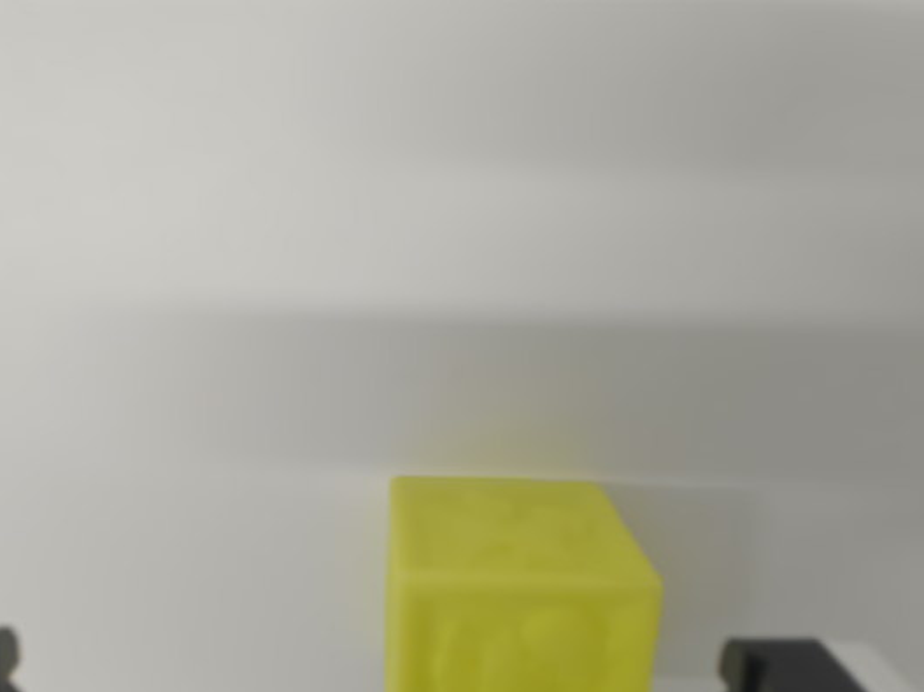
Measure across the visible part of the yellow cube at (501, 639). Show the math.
Real size: about 5.3 cm
Edges: (388, 637), (655, 643)
Apparent size = sqrt((655 - 388)^2 + (643 - 637)^2) = 267 px
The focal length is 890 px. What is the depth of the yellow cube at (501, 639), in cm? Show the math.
Depth = focal length * real size / apparent size = 890 * 5.3 / 267 = 17.7 cm
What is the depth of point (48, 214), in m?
0.206
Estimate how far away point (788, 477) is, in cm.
22.0
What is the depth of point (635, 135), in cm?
19.9
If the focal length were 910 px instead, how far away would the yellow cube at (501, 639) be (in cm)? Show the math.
Depth = focal length * real size / apparent size = 910 * 5.3 / 267 = 18.1 cm
